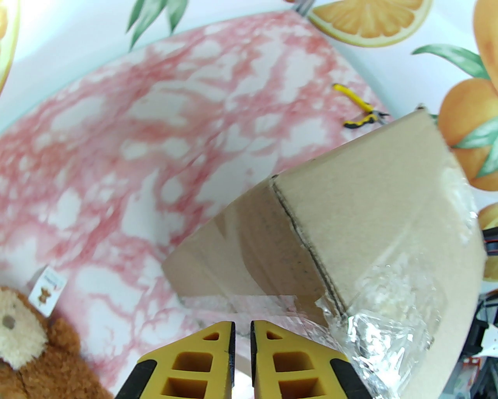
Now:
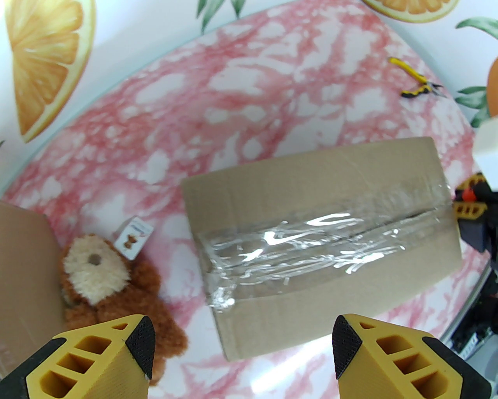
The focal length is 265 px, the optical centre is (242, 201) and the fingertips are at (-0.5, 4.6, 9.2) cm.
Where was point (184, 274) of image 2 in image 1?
[103, 332]
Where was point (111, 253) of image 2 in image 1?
[25, 312]
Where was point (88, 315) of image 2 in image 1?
[13, 379]
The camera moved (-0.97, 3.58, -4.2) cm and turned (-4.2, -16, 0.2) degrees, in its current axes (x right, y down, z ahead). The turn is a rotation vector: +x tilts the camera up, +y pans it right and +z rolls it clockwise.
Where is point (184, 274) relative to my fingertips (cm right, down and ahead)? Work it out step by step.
Same point in image 1: (103, 332)
Lens distortion: too large to triangulate
Estimated depth ≈ 32.4 cm
Right of the camera ≈ -7.5 cm
Down from the camera ≈ 9.4 cm
From the fingertips = (right, down, depth) − fingertips = (-7.5, 9.4, 32.4) − (-0.5, 4.6, 9.2) = (-7.0, 4.8, 23.2) cm
If I closed now, would that point be between the fingertips? no
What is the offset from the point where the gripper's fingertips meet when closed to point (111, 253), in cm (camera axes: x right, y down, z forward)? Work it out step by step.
Same point in image 1: (25, 312)
Lens distortion: too large to triangulate
Estimated depth ≈ 26.5 cm
Right of the camera ≈ -14.8 cm
Down from the camera ≈ 5.9 cm
From the fingertips = (right, down, depth) − fingertips = (-14.8, 5.9, 26.5) − (-0.5, 4.6, 9.2) = (-14.3, 1.3, 17.3) cm
If I closed now, would that point be between the fingertips? no
